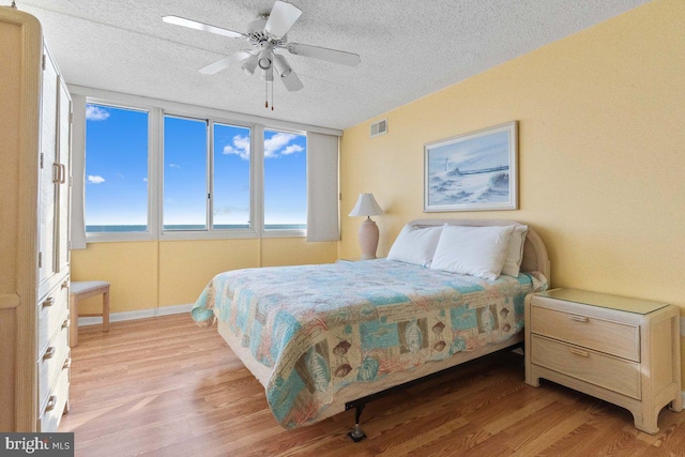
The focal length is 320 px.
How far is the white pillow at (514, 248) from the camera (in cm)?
251.2
